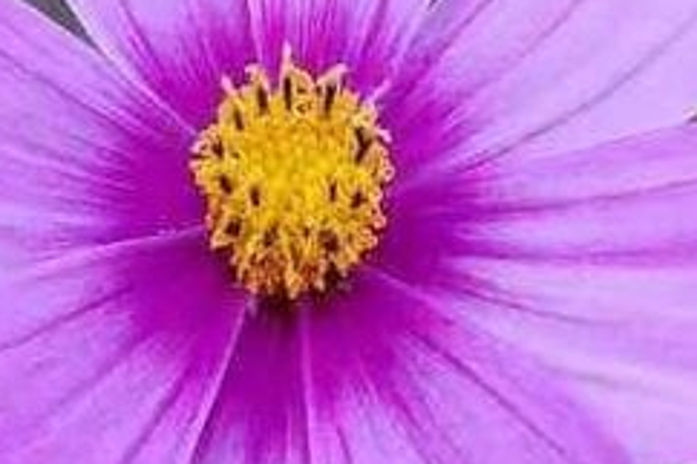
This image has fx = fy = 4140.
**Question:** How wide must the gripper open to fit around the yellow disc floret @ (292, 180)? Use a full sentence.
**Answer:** For the yellow disc floret @ (292, 180), the width is 1.1 centimeters.

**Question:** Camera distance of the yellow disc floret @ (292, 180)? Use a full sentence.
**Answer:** The range from the camera to the yellow disc floret @ (292, 180) is 23.6 centimeters.

